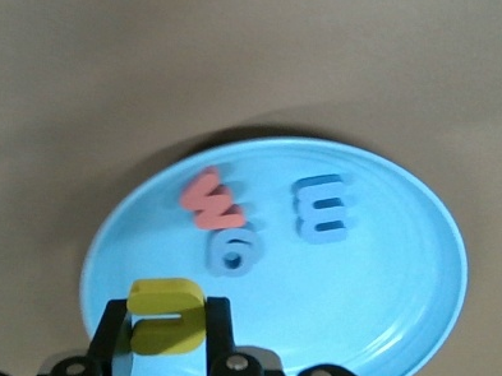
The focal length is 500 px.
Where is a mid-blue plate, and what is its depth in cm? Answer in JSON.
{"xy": [388, 256], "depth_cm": 26.5}
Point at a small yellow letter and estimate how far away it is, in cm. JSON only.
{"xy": [188, 320], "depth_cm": 14.4}
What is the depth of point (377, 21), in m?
0.213
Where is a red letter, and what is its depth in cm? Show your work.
Pixel: (212, 202)
Edge pixels: (193, 216), (230, 193)
Apparent span = √((230 - 193)² + (216 - 193)²) = 44 px
Actual span ≈ 2.2 cm
Depth = focal length · actual span / apparent span = 500 · 2.2 / 44 = 25.0 cm
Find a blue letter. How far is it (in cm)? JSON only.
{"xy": [231, 251], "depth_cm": 26.5}
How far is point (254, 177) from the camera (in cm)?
24.4
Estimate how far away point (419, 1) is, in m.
0.209
